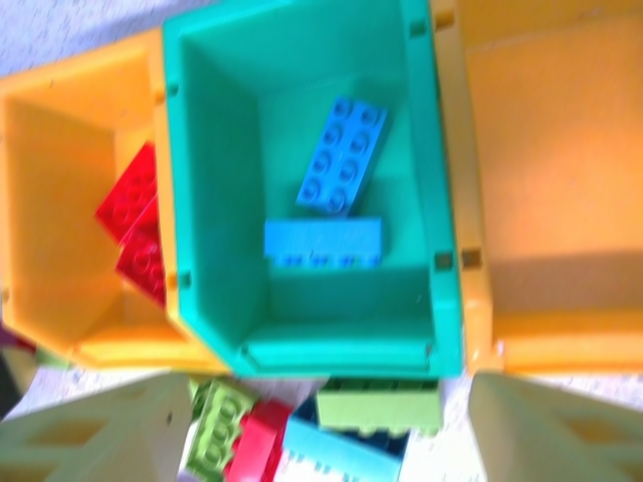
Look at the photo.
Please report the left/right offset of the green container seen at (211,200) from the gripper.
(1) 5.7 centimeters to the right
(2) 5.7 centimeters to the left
(2) 5.7 centimeters to the left
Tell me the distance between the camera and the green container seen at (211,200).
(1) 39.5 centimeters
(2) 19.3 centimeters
(2) 19.3 centimeters
